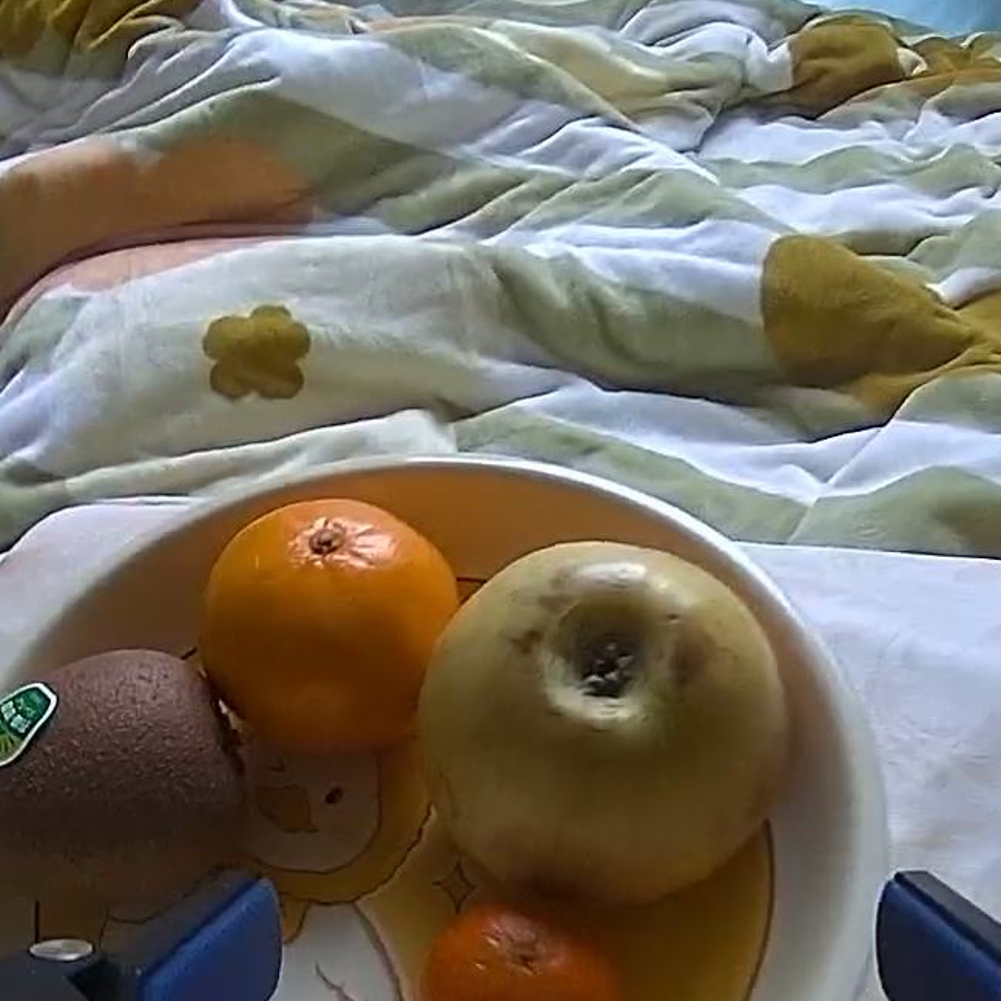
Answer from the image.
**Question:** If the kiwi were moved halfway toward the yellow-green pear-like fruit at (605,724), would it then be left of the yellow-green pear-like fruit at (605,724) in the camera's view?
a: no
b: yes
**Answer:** b

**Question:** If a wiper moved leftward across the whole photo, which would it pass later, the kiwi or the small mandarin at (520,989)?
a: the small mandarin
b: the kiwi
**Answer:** b

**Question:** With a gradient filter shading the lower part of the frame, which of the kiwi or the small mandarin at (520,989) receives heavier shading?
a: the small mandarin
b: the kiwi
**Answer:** a

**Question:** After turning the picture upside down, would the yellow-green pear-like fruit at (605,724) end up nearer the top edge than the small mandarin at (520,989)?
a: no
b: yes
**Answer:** a

